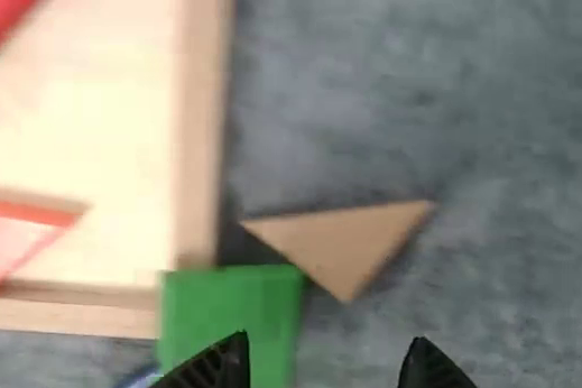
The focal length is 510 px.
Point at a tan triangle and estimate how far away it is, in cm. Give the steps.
Pixel: (341, 240)
Opposite edges: (338, 209), (349, 301)
Size in the image = sqrt((349 - 338)^2 + (301 - 209)^2) = 93 px
Actual size ≈ 2.7 cm
Depth = focal length * actual size / size in the image = 510 * 2.7 / 93 = 14.8 cm
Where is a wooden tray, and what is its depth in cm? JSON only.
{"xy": [201, 135], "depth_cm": 12.7}
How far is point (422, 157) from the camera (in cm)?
13.2
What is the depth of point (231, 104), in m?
0.128
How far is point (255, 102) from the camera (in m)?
0.127
